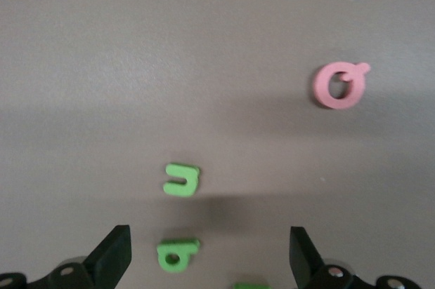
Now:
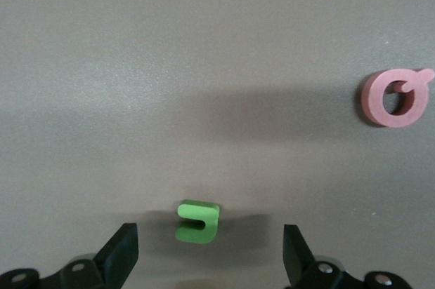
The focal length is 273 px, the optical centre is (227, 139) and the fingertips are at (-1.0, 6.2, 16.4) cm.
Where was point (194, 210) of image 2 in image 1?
[178, 170]
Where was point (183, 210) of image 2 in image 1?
[169, 169]
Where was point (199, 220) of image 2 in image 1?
[182, 178]
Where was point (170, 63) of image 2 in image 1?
[163, 54]
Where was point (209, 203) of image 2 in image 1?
[191, 164]
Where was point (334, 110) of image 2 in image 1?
[291, 95]
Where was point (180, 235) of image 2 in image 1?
[167, 188]
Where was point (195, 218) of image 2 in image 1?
[179, 176]
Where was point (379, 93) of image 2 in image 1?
[325, 82]
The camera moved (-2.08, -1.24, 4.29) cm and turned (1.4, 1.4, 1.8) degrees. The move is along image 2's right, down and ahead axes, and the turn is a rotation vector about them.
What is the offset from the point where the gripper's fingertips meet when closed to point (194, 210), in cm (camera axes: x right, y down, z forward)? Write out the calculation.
Same point in image 1: (178, 170)
Lens distortion: small
With the camera's turn undone = (178, 170) rotated by (-1.4, -1.4, -1.8) degrees = (172, 179)
Disparity in y = 179 - 210 = -31 px
Pixels from centre = 179 - 139 = 40 px
Depth = (focal length * move down - pixels from centre * move ahead) / disparity = (273 * (-1.24) - 40 * 4.29) / (-31) = (-338.52 - 171.6) / (-31) = -510.12 / (-31) = 16.5 cm
Right of the camera = (x - centre x) * depth / focal length = (194 - 227) * 16.5 / 273 = -2.0 cm
Down from the camera = (y - centre y) * depth / focal length = (210 - 139) * 16.5 / 273 = 4.3 cm
From the fingertips = (right, down, depth) - fingertips = (-2.0, 4.3, 16.5) - (-1.0, 6.2, 16.4) = (-1.0, -1.9, 0.1) cm
If I closed now, would that point be between the fingertips? no
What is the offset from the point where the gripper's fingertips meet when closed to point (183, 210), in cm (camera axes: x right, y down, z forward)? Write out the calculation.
Same point in image 1: (169, 169)
Lens distortion: small
With the camera's turn undone = (169, 169) rotated by (-1.4, -1.4, -1.8) degrees = (163, 178)
Disparity in y = 178 - 210 = -32 px
Pixels from centre = 178 - 139 = 39 px
Depth = (focal length * move down - pixels from centre * move ahead) / disparity = (273 * (-1.24) - 39 * 4.29) / (-32) = (-338.52 - 167.31) / (-32) = -505.83 / (-32) = 15.8 cm
Right of the camera = (x - centre x) * depth / focal length = (183 - 227) * 15.8 / 273 = -2.5 cm
Down from the camera = (y - centre y) * depth / focal length = (210 - 139) * 15.8 / 273 = 4.1 cm
From the fingertips = (right, down, depth) - fingertips = (-2.5, 4.1, 15.8) - (-1.0, 6.2, 16.4) = (-1.5, -2.1, -0.6) cm
If I closed now, would that point be between the fingertips? no
